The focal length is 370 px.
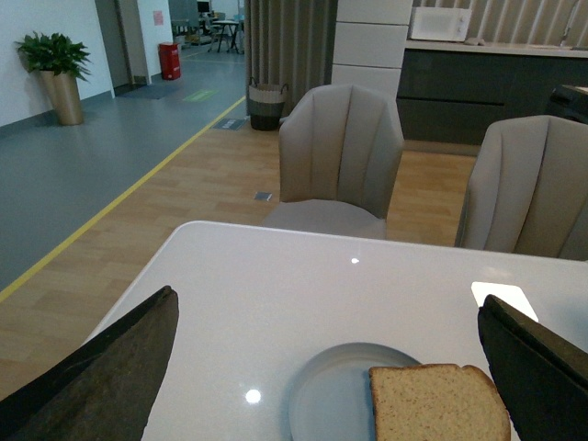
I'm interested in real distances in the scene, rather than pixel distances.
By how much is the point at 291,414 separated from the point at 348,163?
988 mm

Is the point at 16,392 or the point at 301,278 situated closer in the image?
the point at 16,392

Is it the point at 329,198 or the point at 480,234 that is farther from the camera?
the point at 329,198

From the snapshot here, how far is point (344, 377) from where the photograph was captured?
477mm

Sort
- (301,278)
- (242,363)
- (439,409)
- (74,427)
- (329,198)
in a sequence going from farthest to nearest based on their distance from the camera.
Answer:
1. (329,198)
2. (301,278)
3. (242,363)
4. (439,409)
5. (74,427)

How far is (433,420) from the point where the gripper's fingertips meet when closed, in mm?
377

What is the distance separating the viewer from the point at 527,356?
8.1 centimetres

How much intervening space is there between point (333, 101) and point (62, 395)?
1.23 metres

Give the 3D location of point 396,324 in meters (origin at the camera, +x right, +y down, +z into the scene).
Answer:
(0.159, 0.153, 0.567)

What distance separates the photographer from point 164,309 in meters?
0.09

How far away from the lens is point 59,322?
58.93 inches

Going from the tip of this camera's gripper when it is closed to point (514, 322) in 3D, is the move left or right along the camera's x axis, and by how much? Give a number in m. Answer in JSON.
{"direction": "right", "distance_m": 0.043}

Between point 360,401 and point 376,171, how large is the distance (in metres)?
0.91

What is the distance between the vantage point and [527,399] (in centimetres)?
8.1

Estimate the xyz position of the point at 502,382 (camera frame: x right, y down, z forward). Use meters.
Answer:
(0.052, 0.039, 0.091)

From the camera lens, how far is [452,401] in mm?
408

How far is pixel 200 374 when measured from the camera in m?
0.48

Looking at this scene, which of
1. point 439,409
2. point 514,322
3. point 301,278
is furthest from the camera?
point 301,278

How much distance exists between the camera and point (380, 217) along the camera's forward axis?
53.52 inches

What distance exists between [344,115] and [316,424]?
1006 mm

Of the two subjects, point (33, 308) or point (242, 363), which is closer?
point (242, 363)

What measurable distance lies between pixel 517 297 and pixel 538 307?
0.113 ft

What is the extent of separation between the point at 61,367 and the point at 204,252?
0.67 meters

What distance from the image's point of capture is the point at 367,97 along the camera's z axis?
3.849 feet

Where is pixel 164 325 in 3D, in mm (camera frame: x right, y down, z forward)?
(-32, 25, 91)

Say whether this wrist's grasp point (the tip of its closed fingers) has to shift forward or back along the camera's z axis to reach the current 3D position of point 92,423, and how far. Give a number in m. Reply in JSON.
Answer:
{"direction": "back", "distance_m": 0.036}

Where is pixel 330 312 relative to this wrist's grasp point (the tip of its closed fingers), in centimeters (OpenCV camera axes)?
(5.0, 11.8, 48.6)
